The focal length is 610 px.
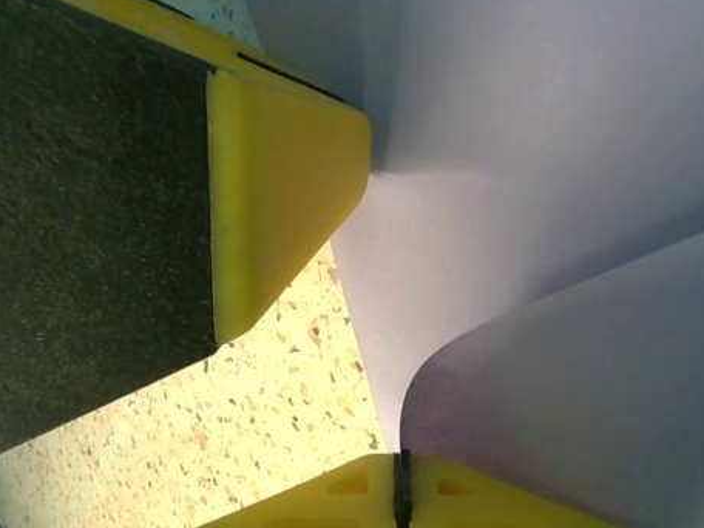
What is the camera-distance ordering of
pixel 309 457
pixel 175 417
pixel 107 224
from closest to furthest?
pixel 107 224, pixel 309 457, pixel 175 417

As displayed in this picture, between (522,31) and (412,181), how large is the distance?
0.030m

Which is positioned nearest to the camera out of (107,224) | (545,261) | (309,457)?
(107,224)

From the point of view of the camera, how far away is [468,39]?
0.297ft

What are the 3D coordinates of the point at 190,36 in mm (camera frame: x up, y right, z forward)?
(32, -23, 87)

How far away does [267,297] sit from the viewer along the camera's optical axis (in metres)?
0.082

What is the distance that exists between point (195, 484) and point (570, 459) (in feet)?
0.411

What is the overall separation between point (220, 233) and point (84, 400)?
2.6cm

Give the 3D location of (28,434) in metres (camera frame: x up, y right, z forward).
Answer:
(-0.020, -0.038, 0.074)

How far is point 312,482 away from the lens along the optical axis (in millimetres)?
80

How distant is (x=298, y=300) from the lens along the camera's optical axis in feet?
0.429

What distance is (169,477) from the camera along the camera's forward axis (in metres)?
0.191

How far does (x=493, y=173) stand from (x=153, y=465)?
156 millimetres

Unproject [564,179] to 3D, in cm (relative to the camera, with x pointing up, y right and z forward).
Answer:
(1.2, 3.0, 8.4)

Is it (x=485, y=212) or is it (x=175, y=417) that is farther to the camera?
(x=175, y=417)

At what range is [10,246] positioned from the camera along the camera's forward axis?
0.064 m

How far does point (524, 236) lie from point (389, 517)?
4.5 centimetres

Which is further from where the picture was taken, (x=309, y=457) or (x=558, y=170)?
(x=309, y=457)

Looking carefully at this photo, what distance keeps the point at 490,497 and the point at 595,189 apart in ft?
0.141

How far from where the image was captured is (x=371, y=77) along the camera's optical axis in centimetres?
10.5

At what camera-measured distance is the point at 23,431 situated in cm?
7.4

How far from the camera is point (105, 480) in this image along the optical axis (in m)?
0.228
